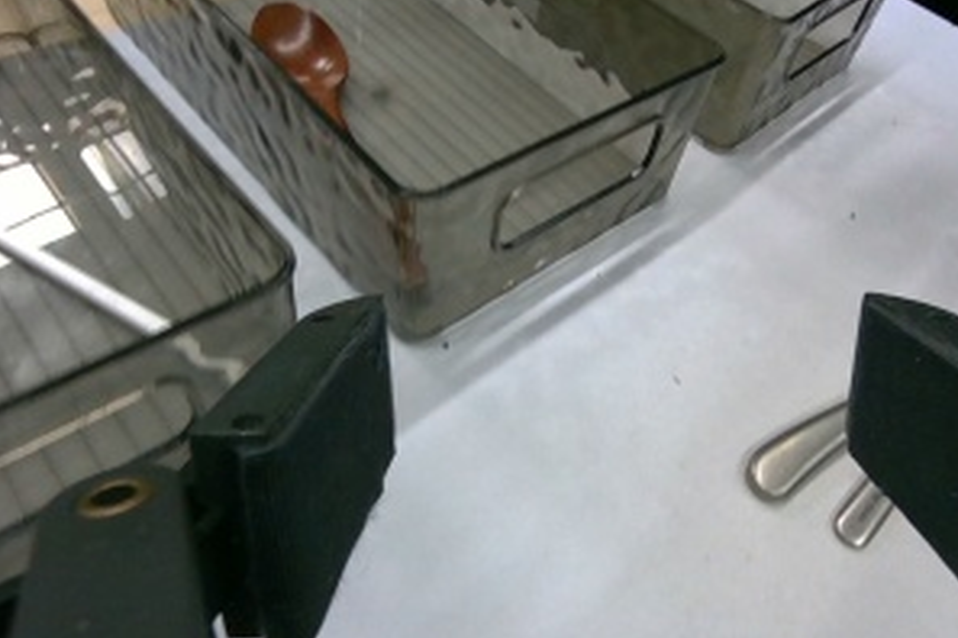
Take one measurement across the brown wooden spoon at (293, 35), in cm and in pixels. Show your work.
Physical size ~ 5.4 cm
Endpoints: (264, 6), (344, 86)
Size in the image = sqrt((344 - 264)**2 + (86 - 6)**2) = 113 px
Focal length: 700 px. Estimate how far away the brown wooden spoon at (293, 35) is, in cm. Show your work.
Depth = focal length * physical size / size in the image = 700 * 5.4 / 113 = 33.5 cm
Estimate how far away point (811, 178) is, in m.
0.360
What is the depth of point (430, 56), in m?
0.365
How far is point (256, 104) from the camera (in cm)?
25.1
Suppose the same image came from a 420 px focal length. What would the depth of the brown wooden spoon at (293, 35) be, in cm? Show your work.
Depth = focal length * physical size / size in the image = 420 * 5.4 / 113 = 20.1 cm
